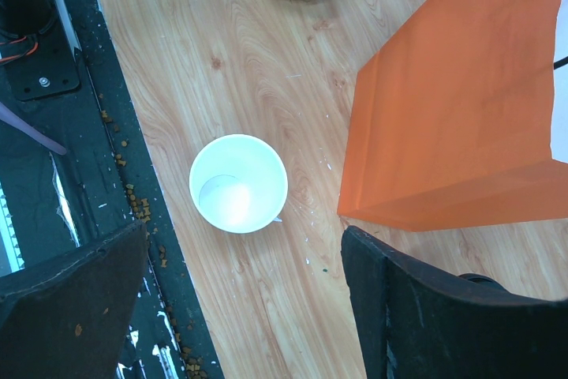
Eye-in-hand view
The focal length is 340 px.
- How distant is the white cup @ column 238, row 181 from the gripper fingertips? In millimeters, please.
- Approx. 265 millimetres.
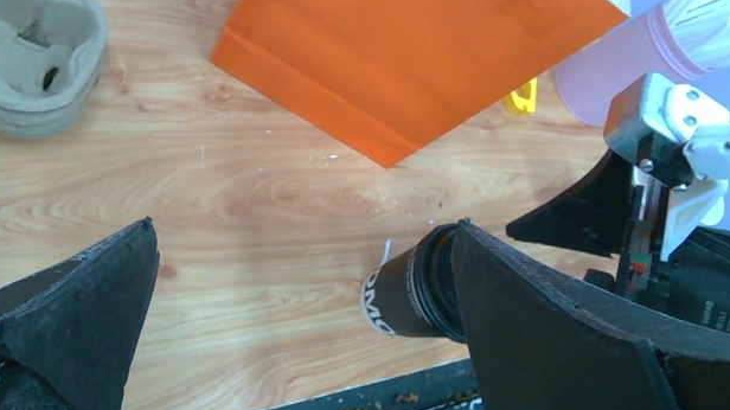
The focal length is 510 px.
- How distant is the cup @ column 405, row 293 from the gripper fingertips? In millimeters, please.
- Approx. 246 millimetres.
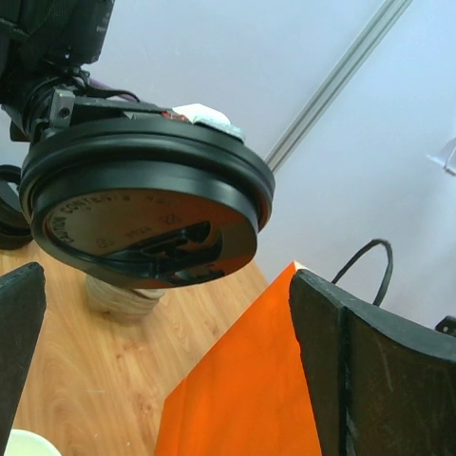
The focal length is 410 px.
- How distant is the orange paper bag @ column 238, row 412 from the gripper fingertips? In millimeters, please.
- Approx. 256 millimetres.
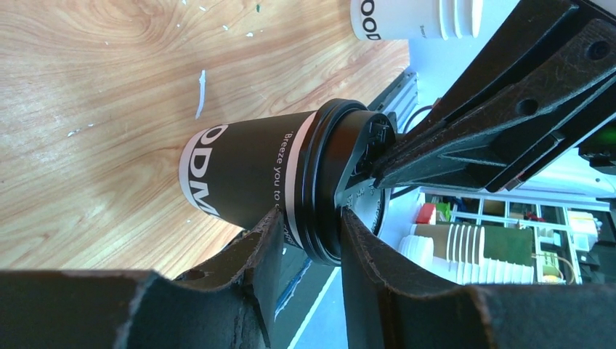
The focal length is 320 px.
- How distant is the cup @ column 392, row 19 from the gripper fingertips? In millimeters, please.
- Approx. 321 millimetres.
